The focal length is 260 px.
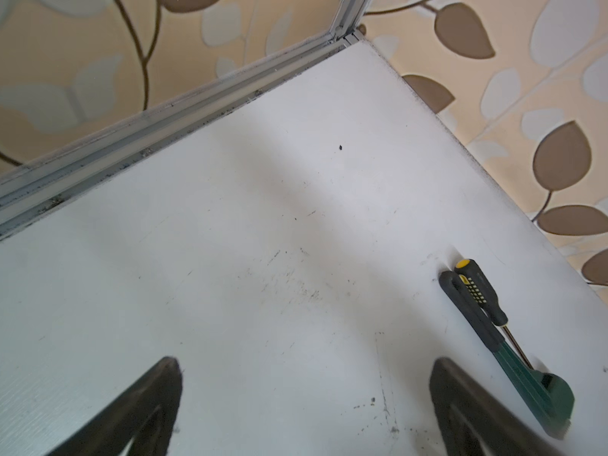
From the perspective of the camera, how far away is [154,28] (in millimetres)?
216

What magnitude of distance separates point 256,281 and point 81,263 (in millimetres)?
136

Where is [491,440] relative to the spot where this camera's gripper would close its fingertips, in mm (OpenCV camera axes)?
(47, 1, -31)

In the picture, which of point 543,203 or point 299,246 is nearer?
point 299,246

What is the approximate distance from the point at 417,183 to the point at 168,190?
12.87 inches

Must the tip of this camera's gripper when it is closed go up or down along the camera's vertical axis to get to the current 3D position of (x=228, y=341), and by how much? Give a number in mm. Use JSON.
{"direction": "down", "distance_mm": 39}

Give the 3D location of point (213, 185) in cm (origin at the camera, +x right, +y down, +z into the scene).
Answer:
(-9.1, -4.0, 25.8)

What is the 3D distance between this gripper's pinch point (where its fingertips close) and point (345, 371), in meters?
0.173

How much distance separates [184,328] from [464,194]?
17.11 inches

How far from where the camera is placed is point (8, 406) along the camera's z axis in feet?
0.527

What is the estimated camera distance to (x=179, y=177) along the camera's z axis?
249 millimetres

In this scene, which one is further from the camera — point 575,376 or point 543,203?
point 543,203

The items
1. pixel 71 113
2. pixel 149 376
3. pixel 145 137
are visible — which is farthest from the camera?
pixel 145 137

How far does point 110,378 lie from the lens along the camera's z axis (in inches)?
7.16

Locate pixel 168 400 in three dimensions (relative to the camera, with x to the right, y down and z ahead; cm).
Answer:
(-4.6, 5.5, 8.8)

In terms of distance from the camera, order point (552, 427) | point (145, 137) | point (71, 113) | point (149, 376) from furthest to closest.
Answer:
point (552, 427) > point (145, 137) > point (71, 113) > point (149, 376)

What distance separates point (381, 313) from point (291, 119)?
24.6 cm

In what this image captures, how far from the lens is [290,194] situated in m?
0.288

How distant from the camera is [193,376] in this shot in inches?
7.86

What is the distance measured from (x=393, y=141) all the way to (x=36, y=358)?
437mm

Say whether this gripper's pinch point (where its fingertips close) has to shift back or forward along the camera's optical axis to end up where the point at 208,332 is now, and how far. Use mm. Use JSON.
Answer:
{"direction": "forward", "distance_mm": 118}

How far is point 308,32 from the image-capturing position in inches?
15.21

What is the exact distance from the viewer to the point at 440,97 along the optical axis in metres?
0.478

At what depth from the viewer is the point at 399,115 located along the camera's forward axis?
0.418 metres

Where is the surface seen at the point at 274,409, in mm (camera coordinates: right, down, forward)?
(-25, 141, 212)

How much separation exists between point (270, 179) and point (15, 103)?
0.649 ft

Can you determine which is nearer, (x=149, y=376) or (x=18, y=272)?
(x=149, y=376)
